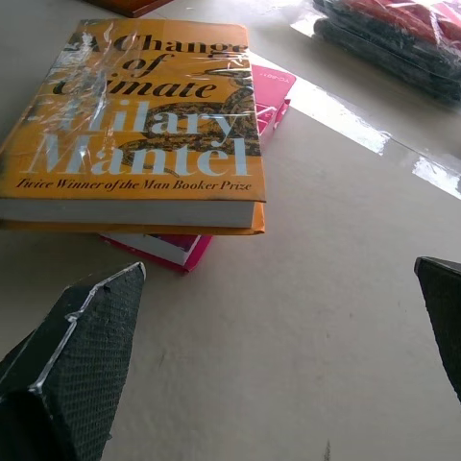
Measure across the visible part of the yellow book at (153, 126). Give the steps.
True size ≈ 13.7 cm
Edge pixels: (17, 124), (257, 128)
Size in pixels = sqrt((257 - 17)^2 + (128 - 124)^2) = 240 px
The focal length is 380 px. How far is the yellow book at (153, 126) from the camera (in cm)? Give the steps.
Distance = focal length * true size / size in pixels = 380 * 13.7 / 240 = 21.7 cm
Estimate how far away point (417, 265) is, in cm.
10.1
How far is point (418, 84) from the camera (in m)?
0.379
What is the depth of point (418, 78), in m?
0.375
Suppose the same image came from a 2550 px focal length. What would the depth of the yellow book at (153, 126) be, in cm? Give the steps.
Distance = focal length * true size / size in pixels = 2550 * 13.7 / 240 = 145.6 cm
